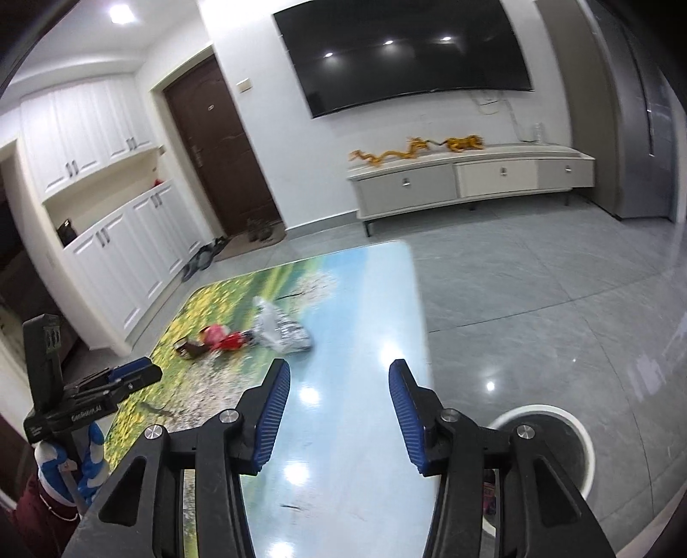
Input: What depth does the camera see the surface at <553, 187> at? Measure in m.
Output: 1.22
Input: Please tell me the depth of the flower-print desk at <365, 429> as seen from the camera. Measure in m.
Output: 0.25
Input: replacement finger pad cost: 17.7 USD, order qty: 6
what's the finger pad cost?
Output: The replacement finger pad costs 17.7 USD.
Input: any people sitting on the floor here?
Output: No, nobody is sitting on the floor.
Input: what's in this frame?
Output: A tilted wide-angle view of a home interior with black gripper jaws over a glossy printed table, a second gripper at the left, and a TV, cabinets and a brown door behind.
